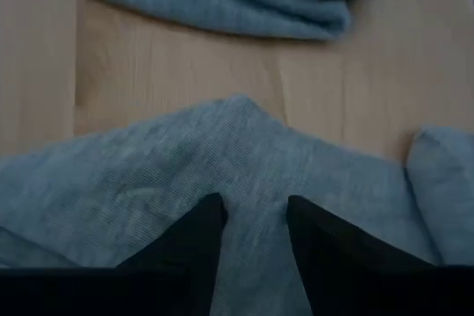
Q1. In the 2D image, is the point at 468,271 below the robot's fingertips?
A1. yes

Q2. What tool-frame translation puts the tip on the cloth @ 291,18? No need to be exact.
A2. right: 2 cm; up: 7 cm; forward: 3 cm

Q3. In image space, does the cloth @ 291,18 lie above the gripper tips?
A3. yes

